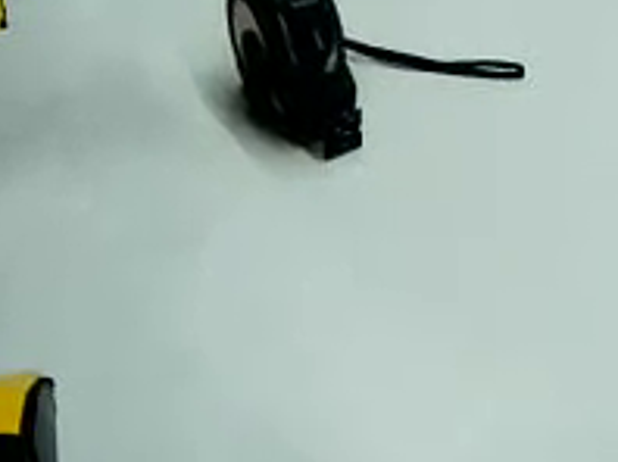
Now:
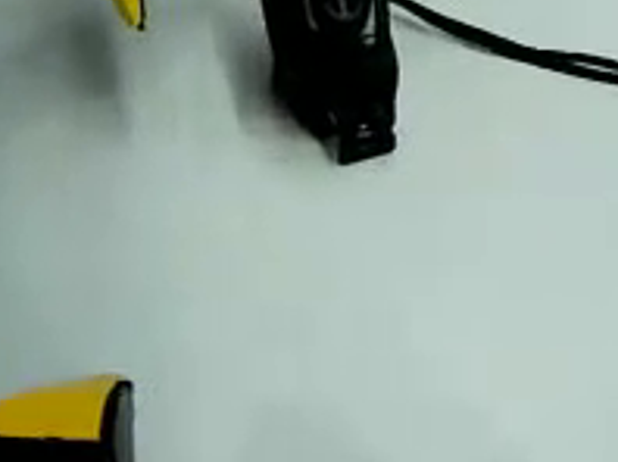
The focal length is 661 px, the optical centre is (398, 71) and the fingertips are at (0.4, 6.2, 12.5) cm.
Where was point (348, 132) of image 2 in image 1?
[329, 135]
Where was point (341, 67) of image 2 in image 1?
[313, 89]
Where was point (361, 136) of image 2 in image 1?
[340, 135]
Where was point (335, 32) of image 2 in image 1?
[311, 64]
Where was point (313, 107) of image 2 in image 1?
[294, 122]
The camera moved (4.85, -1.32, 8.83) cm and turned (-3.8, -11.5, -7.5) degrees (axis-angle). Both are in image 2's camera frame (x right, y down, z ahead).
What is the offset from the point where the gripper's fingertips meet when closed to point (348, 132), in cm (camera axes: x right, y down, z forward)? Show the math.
Same point in image 1: (329, 135)
Lens distortion: small
With the camera's turn undone = (329, 135) rotated by (3.8, 11.5, 7.5) degrees = (457, 90)
Shift in x = 457 - 348 = 109 px
Pixels from centre = 457 - 398 = 59 px
Depth = (focal length · move right - pixels from centre · move ahead) / shift = (661 · 4.85 - 59 · 8.83) / 109 = (3205.85 - 520.97) / 109 = 2684.88 / 109 = 24.6 cm
Right of the camera = (x - centre x) · depth / focal length = (348 - 398) · 24.6 / 661 = -1.9 cm
Down from the camera = (y - centre y) · depth / focal length = (132 - 71) · 24.6 / 661 = 2.3 cm
From the fingertips = (right, down, depth) - fingertips = (-1.9, 2.3, 24.6) - (0.4, 6.2, 12.5) = (-2.3, -3.9, 12.1) cm
If I closed now, would that point be between the fingertips? no
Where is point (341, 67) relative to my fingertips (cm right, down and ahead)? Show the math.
Same point in image 1: (313, 89)
Lens distortion: small
With the camera's turn undone = (313, 89) rotated by (3.8, 11.5, 7.5) degrees = (447, 43)
Shift in x = 447 - 341 = 106 px
Pixels from centre = 447 - 398 = 49 px
Depth = (focal length · move right - pixels from centre · move ahead) / shift = (661 · 4.85 - 49 · 8.83) / 106 = (3205.85 - 432.67) / 106 = 2773.18 / 106 = 26.2 cm
Right of the camera = (x - centre x) · depth / focal length = (341 - 398) · 26.2 / 661 = -2.3 cm
Down from the camera = (y - centre y) · depth / focal length = (67 - 71) · 26.2 / 661 = -0.2 cm
From the fingertips = (right, down, depth) - fingertips = (-2.3, -0.2, 26.2) - (0.4, 6.2, 12.5) = (-2.7, -6.4, 13.7) cm
If I closed now, would that point be between the fingertips? no
